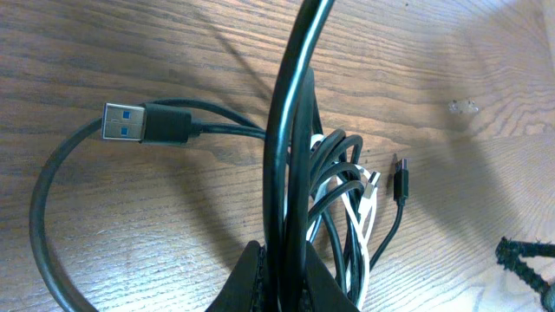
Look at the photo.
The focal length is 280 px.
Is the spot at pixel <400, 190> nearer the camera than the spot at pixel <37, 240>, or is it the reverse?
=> the spot at pixel <37, 240>
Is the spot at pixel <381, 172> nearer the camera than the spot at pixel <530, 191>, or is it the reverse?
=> the spot at pixel <381, 172>
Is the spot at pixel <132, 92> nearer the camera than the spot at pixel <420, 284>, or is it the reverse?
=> the spot at pixel <132, 92>
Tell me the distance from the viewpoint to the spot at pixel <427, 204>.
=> 0.297 m
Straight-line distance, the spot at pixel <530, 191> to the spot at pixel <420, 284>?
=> 0.360 m
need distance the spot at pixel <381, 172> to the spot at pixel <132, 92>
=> 0.210 m
